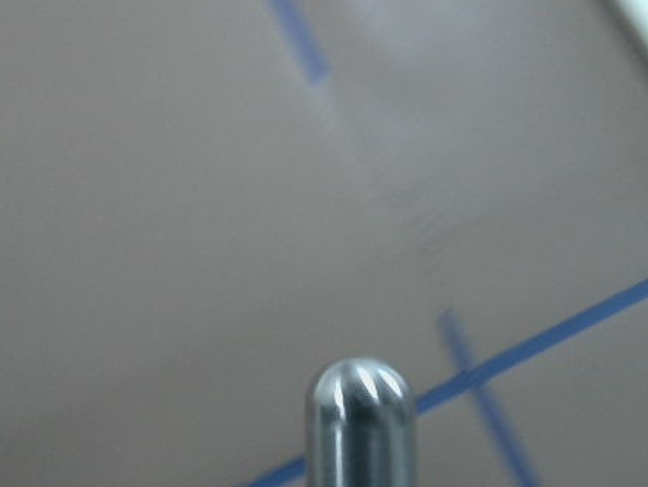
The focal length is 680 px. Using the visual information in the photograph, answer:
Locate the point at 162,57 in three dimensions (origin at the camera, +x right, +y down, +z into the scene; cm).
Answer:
(-10.7, -12.2, 45.0)

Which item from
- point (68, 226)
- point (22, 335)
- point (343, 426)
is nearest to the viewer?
point (343, 426)

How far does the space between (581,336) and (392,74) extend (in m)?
0.208

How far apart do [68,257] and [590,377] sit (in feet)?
1.031

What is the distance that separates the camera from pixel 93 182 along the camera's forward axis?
41.6cm

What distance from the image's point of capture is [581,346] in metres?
0.408

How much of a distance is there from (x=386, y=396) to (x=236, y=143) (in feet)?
1.025

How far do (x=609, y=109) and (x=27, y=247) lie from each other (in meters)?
0.388

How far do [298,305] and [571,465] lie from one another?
17.8 centimetres

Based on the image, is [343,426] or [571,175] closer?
[343,426]

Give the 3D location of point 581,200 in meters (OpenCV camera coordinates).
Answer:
(0.167, -0.028, 0.444)

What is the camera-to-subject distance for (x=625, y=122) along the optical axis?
46.8 centimetres

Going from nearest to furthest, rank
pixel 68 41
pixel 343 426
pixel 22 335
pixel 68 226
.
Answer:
pixel 343 426 → pixel 22 335 → pixel 68 226 → pixel 68 41

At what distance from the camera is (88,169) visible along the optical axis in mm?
419

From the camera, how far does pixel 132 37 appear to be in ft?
1.491

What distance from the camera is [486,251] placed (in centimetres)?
42.5

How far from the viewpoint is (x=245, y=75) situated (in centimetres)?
45.3

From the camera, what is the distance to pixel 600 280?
0.425 m

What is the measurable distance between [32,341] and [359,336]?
0.605 ft

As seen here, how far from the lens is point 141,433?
366 mm

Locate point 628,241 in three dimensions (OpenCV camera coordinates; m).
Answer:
(0.194, -0.001, 0.437)

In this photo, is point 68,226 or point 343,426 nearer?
point 343,426

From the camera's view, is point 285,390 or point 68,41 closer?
point 285,390
